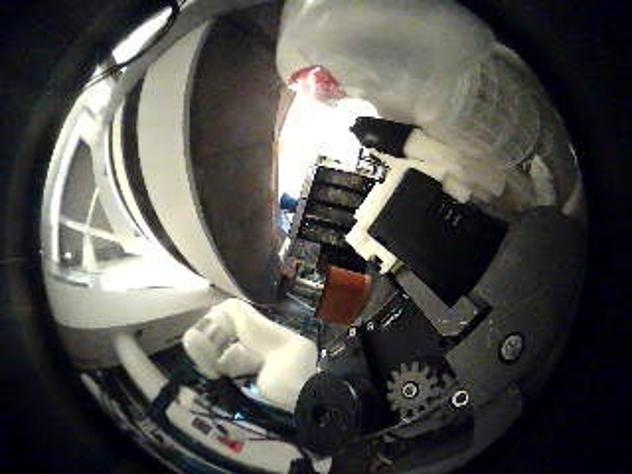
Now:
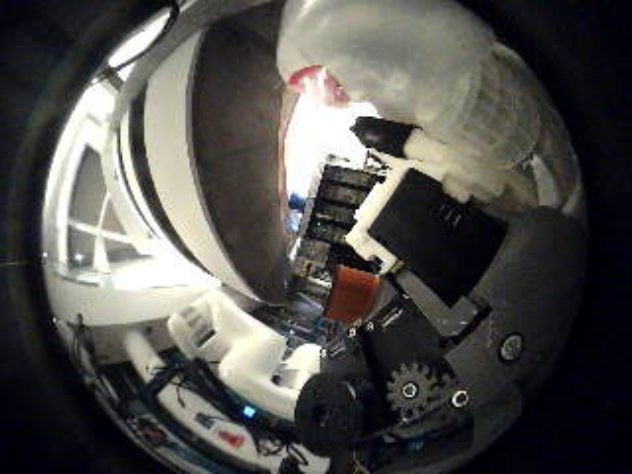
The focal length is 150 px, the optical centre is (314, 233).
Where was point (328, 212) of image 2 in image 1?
[319, 213]
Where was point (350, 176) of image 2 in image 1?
[341, 178]
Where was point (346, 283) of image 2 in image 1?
[338, 283]
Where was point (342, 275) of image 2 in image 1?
[334, 275]
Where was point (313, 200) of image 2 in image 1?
[305, 200]
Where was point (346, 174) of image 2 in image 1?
[337, 176]
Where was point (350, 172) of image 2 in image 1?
[341, 174]
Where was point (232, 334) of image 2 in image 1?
[264, 345]
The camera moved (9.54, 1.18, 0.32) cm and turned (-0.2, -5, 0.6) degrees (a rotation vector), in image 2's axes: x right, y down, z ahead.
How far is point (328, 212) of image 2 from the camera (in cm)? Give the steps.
Same point in image 1: (319, 213)
Lens distortion: small
With the camera's turn undone = (319, 213) rotated by (0.2, 5, -0.6) degrees = (332, 212)
Parallax in x = 332 − 328 = 4 px, too small to triangulate
Depth by eye ≈ 355.1 cm
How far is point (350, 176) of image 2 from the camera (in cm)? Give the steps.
Same point in image 1: (341, 178)
Lens distortion: small
With the camera's turn undone = (341, 178) rotated by (0.2, 5, -0.6) degrees = (354, 176)
Parallax in x = 354 − 350 = 4 px, too small to triangulate
Depth by eye ≈ 343.7 cm
